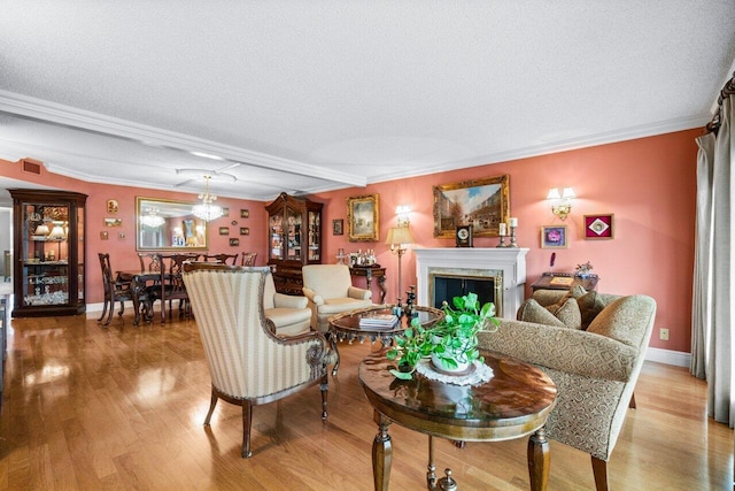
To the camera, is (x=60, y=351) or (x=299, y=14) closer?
(x=299, y=14)

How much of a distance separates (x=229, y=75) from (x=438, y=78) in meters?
1.57

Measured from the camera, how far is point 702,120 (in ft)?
10.4

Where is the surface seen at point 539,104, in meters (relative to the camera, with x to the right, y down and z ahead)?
(1.53, -1.26, 2.94)

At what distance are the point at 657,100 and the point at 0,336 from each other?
18.7 ft

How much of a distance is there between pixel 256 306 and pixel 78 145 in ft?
13.3

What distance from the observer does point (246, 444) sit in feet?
6.20

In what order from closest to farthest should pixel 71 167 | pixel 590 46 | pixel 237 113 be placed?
1. pixel 590 46
2. pixel 237 113
3. pixel 71 167

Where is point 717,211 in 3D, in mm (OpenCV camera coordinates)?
(2463, -243, 2314)

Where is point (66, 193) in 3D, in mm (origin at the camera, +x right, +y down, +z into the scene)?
(-5074, -870, 5531)

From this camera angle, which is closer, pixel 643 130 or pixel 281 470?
pixel 281 470

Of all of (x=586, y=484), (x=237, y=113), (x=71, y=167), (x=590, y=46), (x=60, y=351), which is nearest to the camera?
(x=586, y=484)

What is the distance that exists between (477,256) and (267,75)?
3.32m

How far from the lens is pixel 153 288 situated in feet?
17.4

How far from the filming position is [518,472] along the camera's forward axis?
1.75m

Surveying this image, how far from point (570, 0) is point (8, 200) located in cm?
1047

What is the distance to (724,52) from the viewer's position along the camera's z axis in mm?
2139

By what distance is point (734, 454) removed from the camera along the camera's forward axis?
71.6 inches

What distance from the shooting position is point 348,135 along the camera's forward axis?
3756 millimetres

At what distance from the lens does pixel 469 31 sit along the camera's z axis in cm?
196

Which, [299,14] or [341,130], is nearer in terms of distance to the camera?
[299,14]

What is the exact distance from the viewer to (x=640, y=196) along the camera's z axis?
352 centimetres

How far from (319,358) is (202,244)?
604 centimetres
